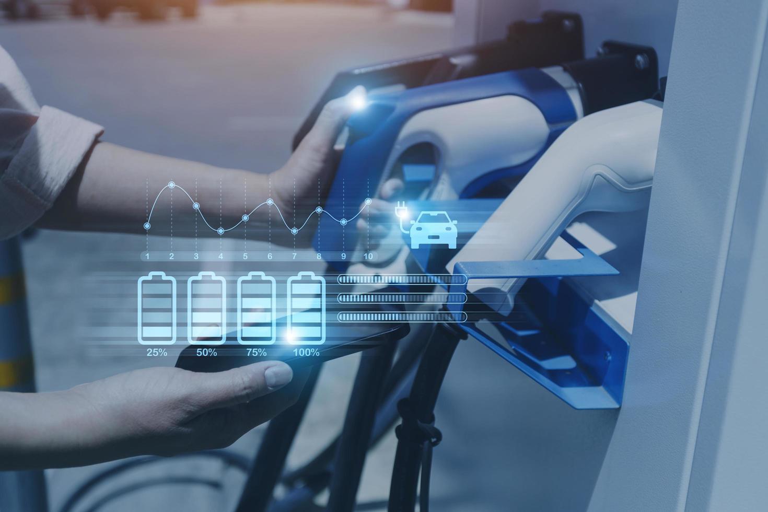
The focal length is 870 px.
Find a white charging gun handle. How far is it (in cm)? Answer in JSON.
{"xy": [571, 189], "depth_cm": 63.4}
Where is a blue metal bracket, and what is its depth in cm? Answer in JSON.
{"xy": [554, 328], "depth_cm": 69.7}
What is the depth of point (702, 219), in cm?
52.3
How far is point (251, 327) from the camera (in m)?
0.66
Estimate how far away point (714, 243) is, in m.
0.51
